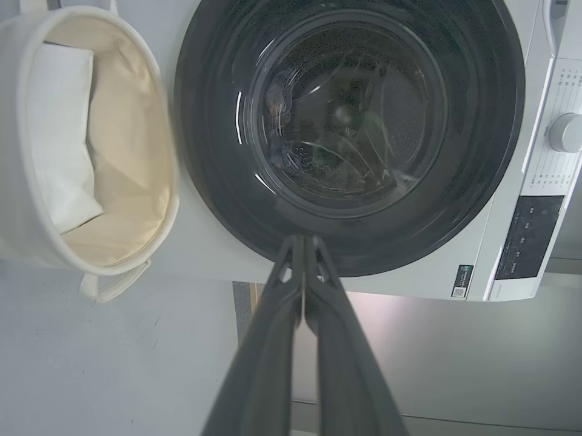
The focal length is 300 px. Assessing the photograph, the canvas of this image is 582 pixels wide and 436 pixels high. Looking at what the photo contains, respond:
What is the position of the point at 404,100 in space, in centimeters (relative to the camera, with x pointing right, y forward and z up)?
(17.2, 43.1, 17.9)

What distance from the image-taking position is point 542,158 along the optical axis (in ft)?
1.340

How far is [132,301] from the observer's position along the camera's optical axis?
774mm

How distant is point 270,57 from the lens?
43.5cm

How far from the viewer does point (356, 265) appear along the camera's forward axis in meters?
0.463

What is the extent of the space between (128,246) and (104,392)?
51.8cm

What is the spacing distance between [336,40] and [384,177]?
0.217m

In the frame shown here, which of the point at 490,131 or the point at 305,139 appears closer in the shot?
the point at 490,131

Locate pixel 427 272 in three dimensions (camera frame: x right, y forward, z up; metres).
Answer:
(0.244, 0.515, -0.099)

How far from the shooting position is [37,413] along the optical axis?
53.1 centimetres

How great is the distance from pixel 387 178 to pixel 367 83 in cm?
15.0

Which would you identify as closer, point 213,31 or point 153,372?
point 213,31

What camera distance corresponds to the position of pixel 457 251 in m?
0.489

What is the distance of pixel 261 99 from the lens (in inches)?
18.31

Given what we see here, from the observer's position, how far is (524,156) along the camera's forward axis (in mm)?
410

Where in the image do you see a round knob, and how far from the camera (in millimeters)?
(568,132), 383 millimeters

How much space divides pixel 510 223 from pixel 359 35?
38.2cm

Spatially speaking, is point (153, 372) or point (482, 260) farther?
point (153, 372)
